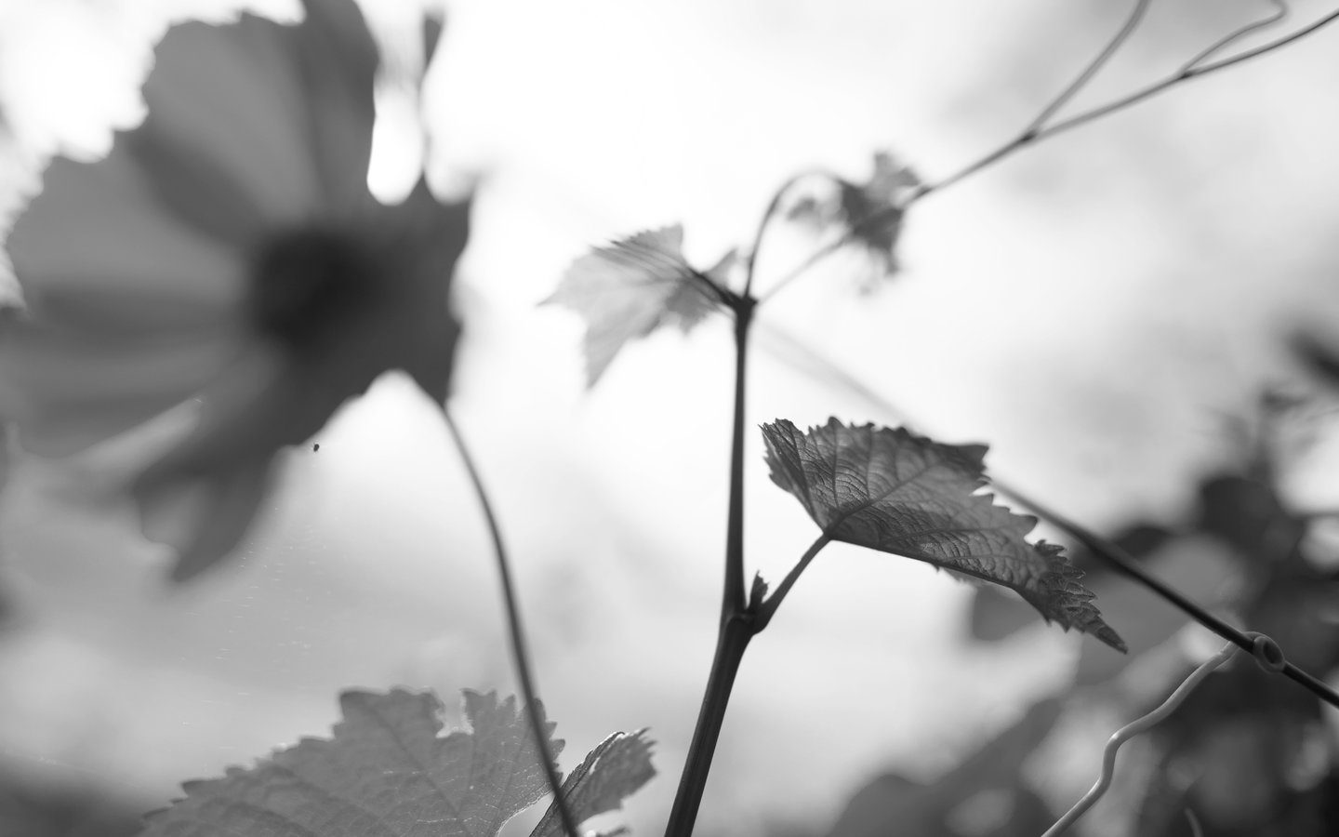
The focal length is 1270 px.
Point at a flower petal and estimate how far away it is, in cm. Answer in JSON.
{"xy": [236, 112], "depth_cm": 17.6}
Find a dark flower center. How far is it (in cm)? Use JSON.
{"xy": [308, 285], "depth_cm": 17.8}
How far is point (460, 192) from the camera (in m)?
0.17
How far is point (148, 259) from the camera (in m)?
0.17
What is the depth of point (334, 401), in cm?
17.7
